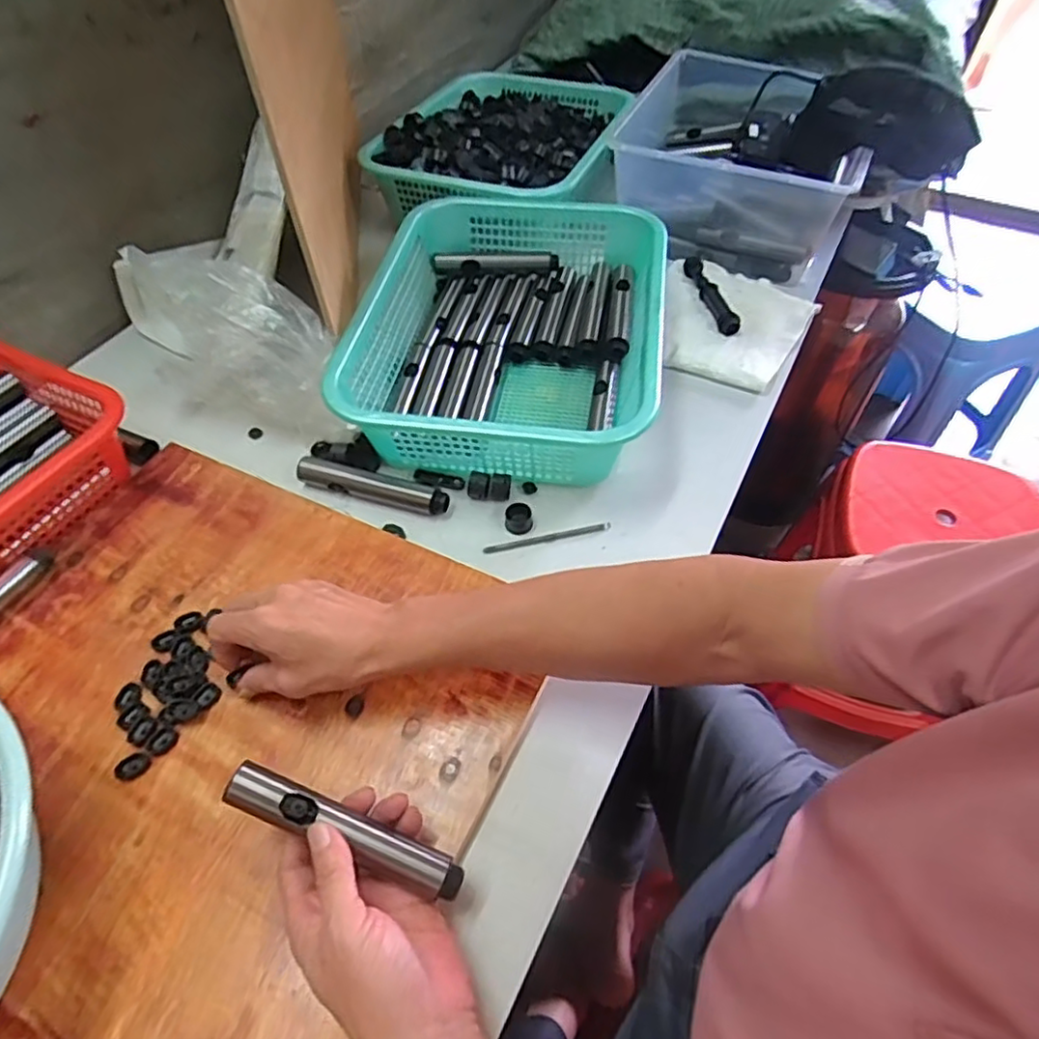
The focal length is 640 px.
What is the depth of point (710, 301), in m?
0.769
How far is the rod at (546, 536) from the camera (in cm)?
58.9
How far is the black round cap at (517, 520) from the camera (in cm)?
59.2
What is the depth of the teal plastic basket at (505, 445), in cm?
68.2
